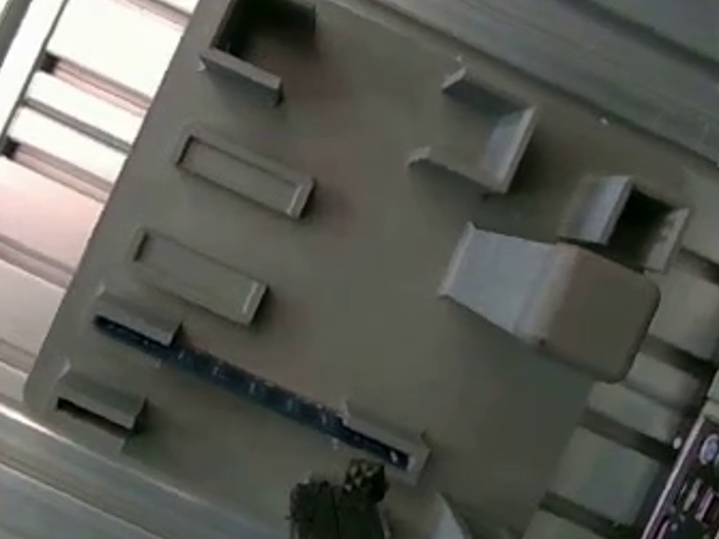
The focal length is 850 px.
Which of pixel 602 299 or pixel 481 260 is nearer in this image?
pixel 602 299

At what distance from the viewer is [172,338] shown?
0.33 metres

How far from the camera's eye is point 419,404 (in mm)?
368

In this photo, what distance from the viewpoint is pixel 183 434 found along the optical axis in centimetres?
35.9

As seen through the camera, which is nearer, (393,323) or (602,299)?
(602,299)

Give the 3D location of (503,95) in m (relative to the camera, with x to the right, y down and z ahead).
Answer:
(0.053, -0.065, 0.320)

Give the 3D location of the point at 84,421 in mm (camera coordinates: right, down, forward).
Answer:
(-108, 60, 332)

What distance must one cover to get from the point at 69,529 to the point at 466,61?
0.26 meters

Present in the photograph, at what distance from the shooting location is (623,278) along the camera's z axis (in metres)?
0.23

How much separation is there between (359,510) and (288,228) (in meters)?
0.20

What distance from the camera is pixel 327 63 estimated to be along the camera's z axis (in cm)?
35.0

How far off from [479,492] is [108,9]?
0.26m

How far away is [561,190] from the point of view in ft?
1.20

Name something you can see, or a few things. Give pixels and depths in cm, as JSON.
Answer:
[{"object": "grey fixture plate", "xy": [346, 198], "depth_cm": 35.6}]

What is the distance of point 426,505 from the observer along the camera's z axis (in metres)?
0.37

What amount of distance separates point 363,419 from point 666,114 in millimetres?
183

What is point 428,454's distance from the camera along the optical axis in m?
0.35

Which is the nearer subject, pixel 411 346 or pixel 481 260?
pixel 481 260
